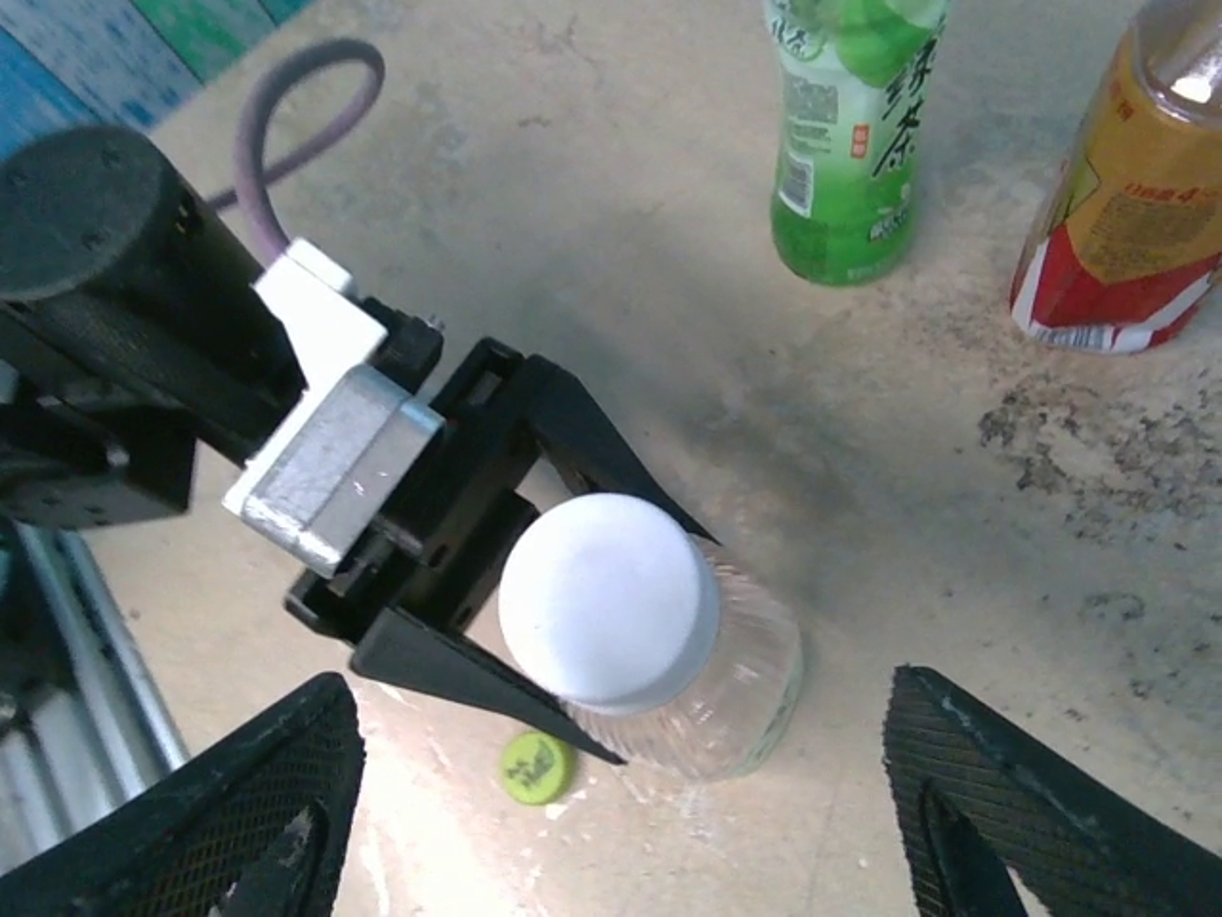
**If you stretched a string from the white cap @ column 608, row 591 straight to the yellow-green cap @ column 537, row 763, how long would it be? A rough figure will do.**
21 centimeters.

**Would you mind estimating how wide the white cap @ column 608, row 591 is? A rough figure will do.**
4 centimeters.

**Say the depth of the white cap @ column 608, row 591. A rough figure will do.**
13 centimeters.

**Camera distance of the green bottle? A rough figure will do.**
25 centimeters.

